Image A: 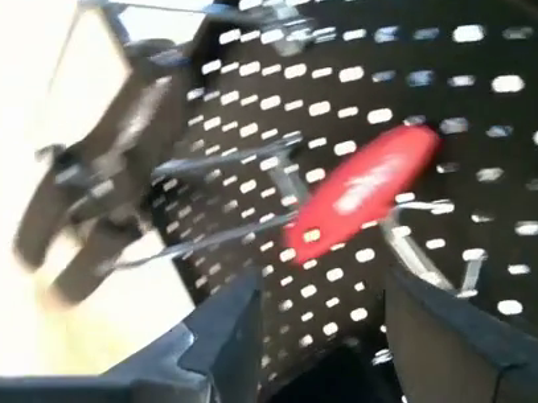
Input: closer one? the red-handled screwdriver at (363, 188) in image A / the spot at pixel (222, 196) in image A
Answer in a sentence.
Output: It looks like the red-handled screwdriver at (363, 188) in image A is nearer.
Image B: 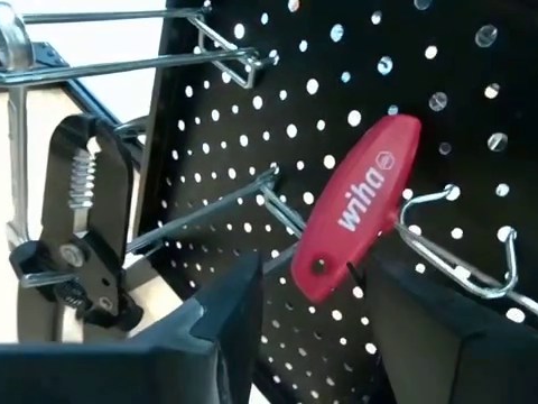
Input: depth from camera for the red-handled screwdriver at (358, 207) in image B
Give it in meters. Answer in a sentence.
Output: The camera is 0.124 metres from the red-handled screwdriver at (358, 207) in image B.
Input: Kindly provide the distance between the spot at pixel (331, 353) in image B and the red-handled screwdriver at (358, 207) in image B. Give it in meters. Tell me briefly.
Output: Around 0.135 metres.
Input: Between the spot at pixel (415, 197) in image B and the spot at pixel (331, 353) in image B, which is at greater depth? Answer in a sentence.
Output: That would be the spot at pixel (331, 353) in image B.
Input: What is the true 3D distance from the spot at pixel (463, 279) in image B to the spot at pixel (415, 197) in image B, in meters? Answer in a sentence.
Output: My estimate is 0.037 metres.
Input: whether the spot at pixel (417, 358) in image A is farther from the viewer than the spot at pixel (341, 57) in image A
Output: No.
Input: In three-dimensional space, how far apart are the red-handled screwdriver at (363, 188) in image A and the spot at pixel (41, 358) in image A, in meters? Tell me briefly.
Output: Approximately 0.239 metres.
